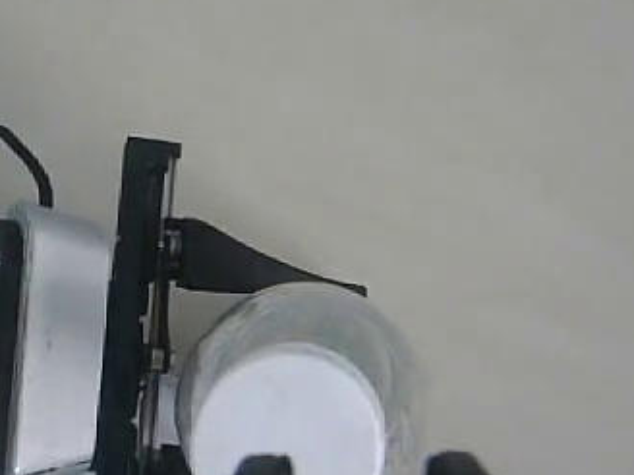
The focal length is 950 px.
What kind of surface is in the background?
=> The background is a plain, pale greyish-beige surface.
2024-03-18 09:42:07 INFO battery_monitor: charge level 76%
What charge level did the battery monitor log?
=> 76%
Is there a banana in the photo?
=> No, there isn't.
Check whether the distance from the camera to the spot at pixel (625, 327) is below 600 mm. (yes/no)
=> yes
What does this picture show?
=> A clear, rounded container with a white lid sits next to a black and silver mechanical device with a tapered black finger, all seen from above on a pale surface.
